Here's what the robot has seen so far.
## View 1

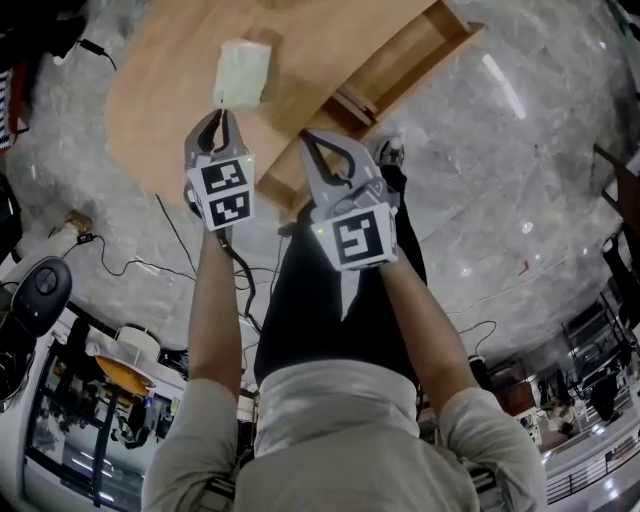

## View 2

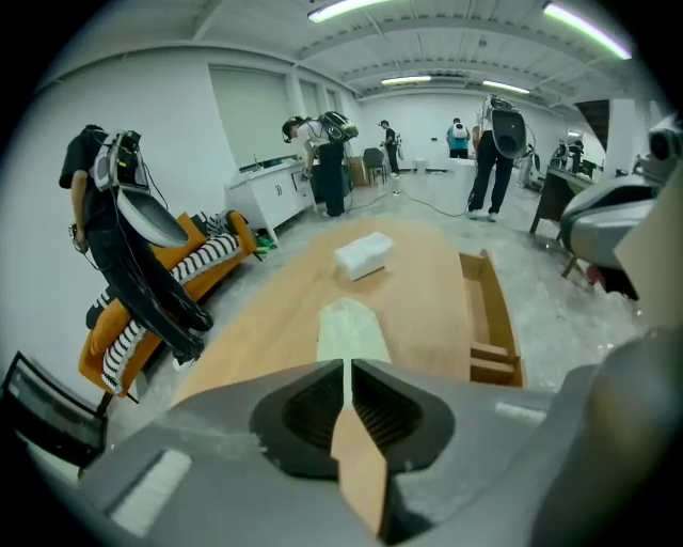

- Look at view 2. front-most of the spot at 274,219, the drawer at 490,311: drawer at 490,311
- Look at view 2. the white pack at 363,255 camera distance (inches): 14
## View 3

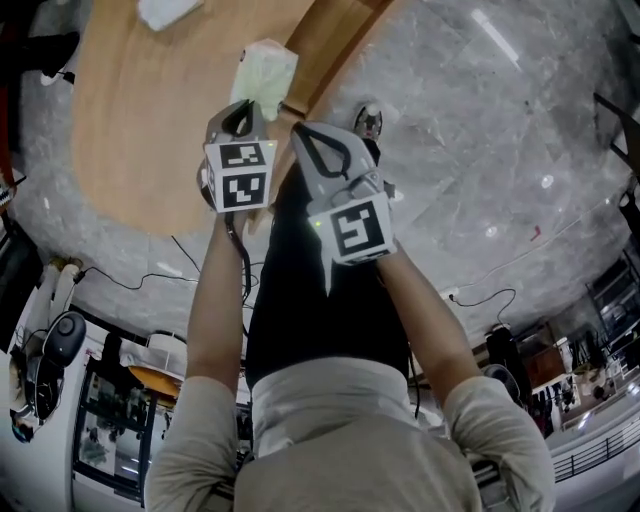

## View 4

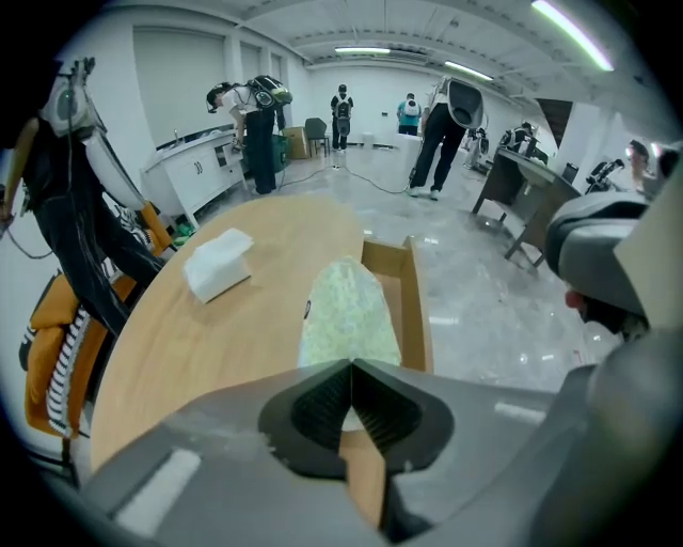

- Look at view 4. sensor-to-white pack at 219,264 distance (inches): 8
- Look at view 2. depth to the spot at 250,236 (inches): 50
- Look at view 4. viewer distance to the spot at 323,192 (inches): 60
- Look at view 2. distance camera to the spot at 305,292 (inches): 15
